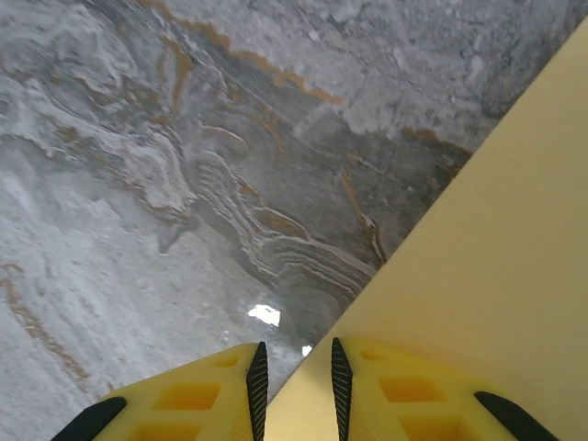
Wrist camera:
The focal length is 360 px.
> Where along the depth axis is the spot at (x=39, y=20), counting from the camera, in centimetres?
11.8 cm, roughly.
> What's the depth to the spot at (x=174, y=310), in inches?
The depth is 4.7 in.
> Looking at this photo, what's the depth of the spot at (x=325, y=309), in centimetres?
Depth: 10.1 cm.
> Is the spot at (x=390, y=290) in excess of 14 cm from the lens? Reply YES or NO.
NO
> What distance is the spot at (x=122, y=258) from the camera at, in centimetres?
Somewhere near 12.3 cm.
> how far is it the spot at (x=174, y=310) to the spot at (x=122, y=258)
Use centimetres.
Straight line: 2.6 cm.
